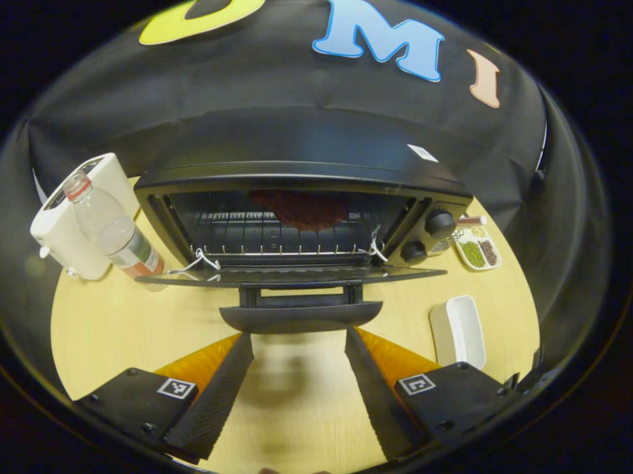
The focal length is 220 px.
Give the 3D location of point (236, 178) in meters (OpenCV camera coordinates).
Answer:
(-0.048, -0.042, 0.118)

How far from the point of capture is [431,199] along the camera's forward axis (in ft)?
0.503

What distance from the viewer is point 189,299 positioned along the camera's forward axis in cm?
23.0

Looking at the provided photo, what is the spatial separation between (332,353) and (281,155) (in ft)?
0.792

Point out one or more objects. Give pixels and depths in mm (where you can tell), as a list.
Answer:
- wooden table [121, 329]
- water bottle [111, 230]
- white appliance [62, 230]
- black electric oven [299, 174]: 125 mm
- white rectangular tray [458, 329]: 252 mm

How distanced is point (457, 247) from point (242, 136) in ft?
1.371

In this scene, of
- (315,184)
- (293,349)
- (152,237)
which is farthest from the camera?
(152,237)

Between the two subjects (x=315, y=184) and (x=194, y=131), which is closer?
(x=315, y=184)

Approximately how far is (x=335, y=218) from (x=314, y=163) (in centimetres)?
11.9

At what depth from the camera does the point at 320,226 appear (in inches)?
9.44

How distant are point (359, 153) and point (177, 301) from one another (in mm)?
290

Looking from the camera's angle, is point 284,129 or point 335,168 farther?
point 284,129

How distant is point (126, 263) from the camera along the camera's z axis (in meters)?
0.163

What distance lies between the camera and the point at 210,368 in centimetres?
8.1

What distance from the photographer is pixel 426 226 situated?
0.606 feet

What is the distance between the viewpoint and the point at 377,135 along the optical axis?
203 mm

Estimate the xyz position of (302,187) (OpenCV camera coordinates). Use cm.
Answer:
(-0.8, -3.6, 12.9)

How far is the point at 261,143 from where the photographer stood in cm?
15.1
